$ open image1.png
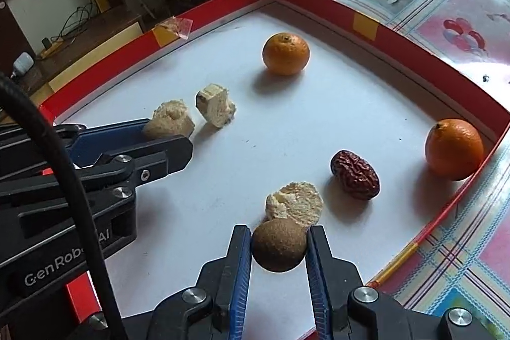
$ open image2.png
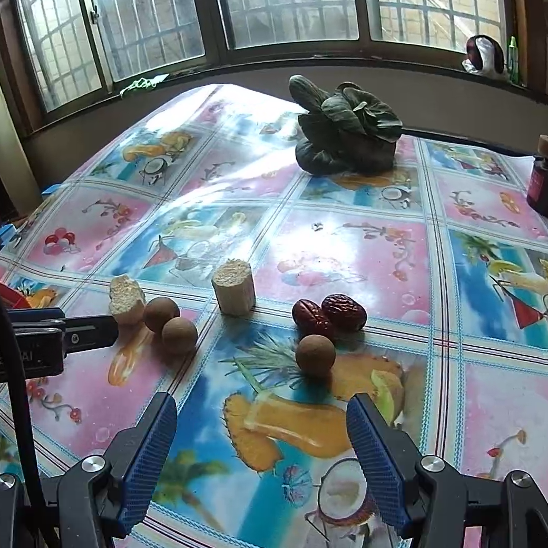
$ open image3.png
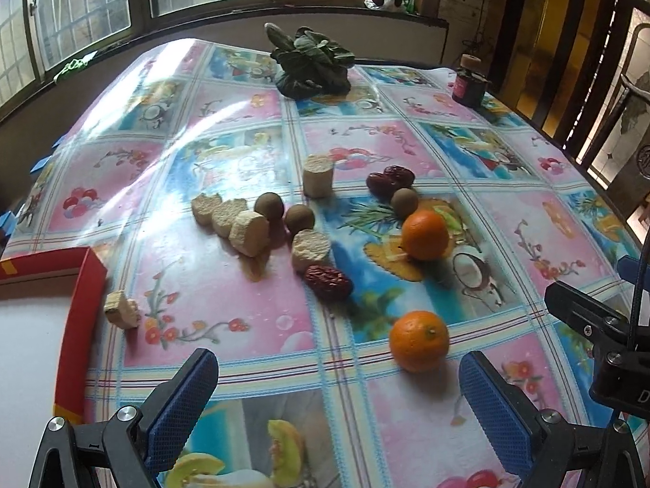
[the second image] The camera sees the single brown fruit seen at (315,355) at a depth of sixteen centimetres.
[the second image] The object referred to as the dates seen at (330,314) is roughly three centimetres long.
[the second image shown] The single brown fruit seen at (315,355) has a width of two centimetres.
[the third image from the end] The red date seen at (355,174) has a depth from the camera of fifteen centimetres.
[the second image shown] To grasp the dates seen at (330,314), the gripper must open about two centimetres.
